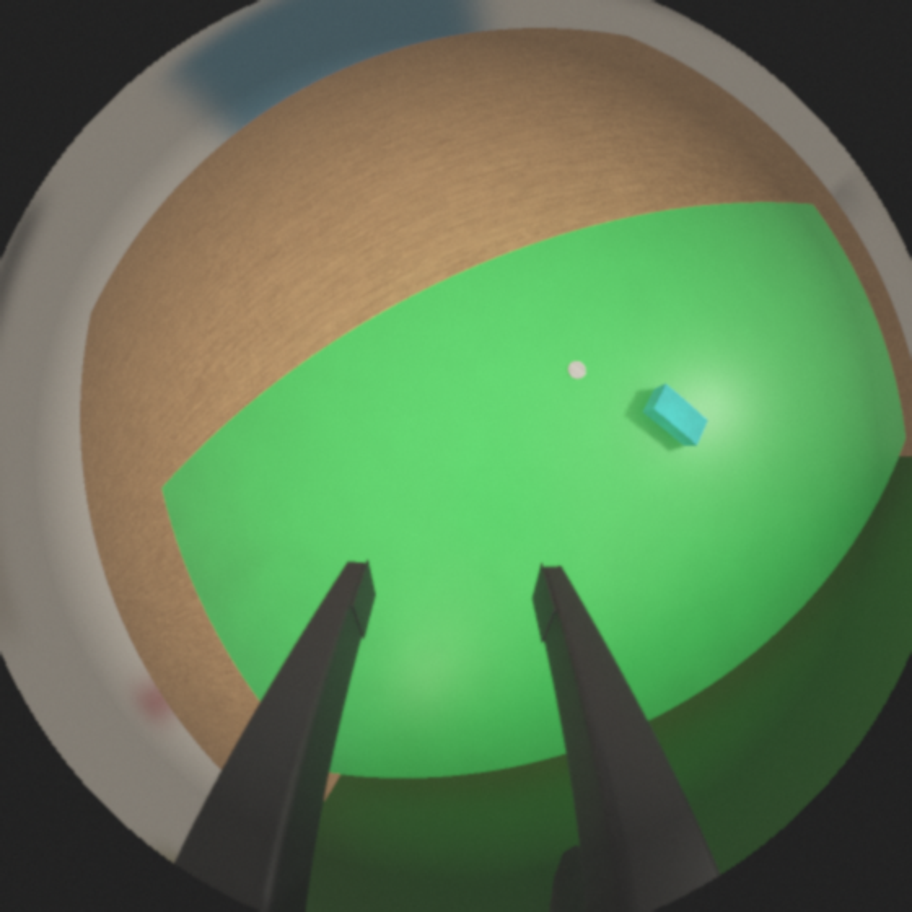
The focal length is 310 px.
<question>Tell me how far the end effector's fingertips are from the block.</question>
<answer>0.311 meters.</answer>
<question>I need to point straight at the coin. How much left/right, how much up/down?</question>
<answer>0.132 meters right / 0.034 meters up.</answer>
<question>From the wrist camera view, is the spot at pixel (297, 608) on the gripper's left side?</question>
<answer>Yes.</answer>
